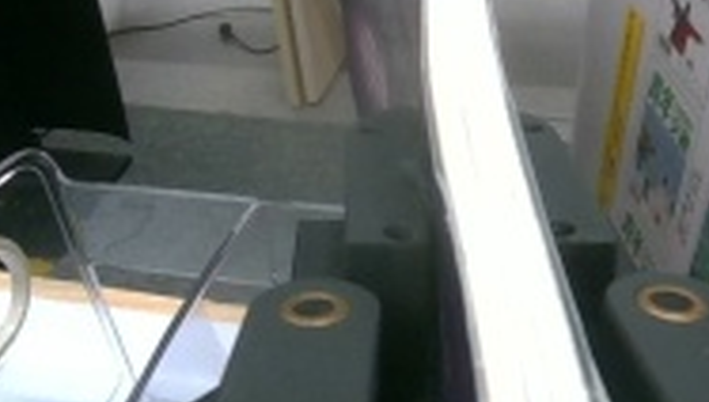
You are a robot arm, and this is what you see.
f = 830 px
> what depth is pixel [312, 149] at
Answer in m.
About 1.650 m from the camera.
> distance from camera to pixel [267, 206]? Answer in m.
The camera is 0.282 m from pixel [267, 206].
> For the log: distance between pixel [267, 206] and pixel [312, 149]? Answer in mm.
1374 mm or so.
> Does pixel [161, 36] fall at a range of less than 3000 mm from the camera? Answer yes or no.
yes
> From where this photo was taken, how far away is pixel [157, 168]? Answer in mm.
That's 1651 mm.
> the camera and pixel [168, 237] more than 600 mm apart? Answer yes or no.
no
